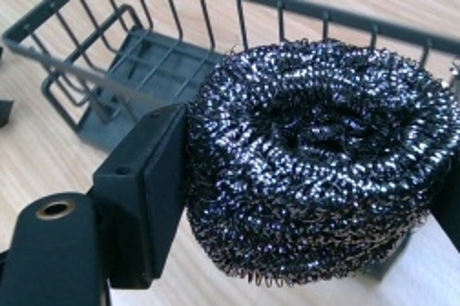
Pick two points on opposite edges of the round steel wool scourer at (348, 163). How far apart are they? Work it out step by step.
Actual size: about 5.4 cm
Edge pixels: (191, 159), (448, 166)
Size in pixels = sqrt((448 - 191)^2 + (166 - 159)^2) = 257 px
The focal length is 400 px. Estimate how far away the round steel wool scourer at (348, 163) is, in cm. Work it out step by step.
Distance = focal length * actual size / size in pixels = 400 * 5.4 / 257 = 8.4 cm
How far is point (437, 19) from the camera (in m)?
0.346
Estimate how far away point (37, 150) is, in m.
0.295
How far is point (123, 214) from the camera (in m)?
0.069
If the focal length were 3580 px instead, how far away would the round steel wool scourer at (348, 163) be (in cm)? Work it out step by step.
Distance = focal length * actual size / size in pixels = 3580 * 5.4 / 257 = 75.2 cm
